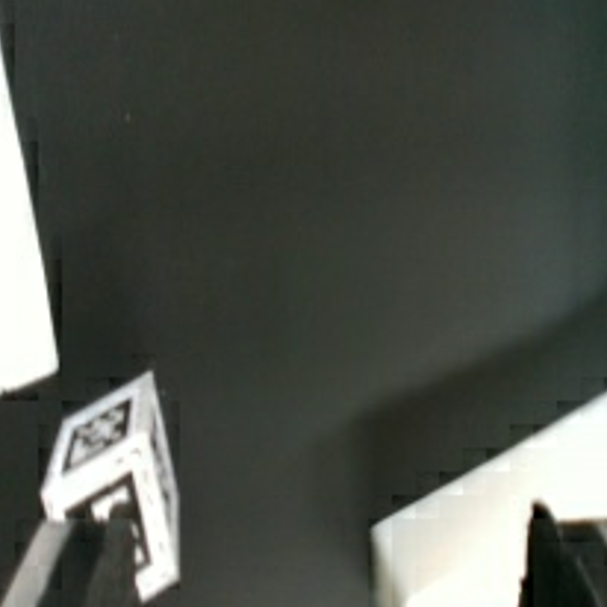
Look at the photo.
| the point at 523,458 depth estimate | 216 mm |
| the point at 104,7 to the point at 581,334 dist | 215 mm |
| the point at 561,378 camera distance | 220 mm |
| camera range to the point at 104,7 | 146 mm |
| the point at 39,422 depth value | 160 mm |
